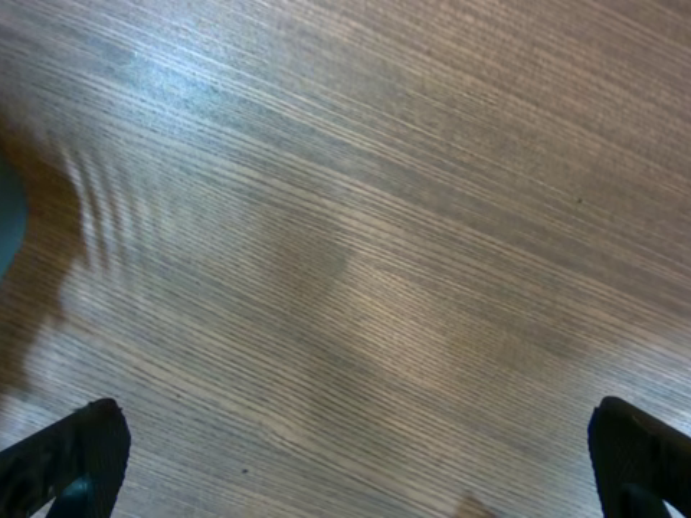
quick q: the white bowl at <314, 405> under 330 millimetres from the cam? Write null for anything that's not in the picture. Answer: null
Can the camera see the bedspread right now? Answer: no
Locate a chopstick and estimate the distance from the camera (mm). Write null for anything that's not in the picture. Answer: null
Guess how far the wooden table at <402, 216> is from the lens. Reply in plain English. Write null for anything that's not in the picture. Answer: The z-distance from the camera to the wooden table at <402, 216> is 227 millimetres.
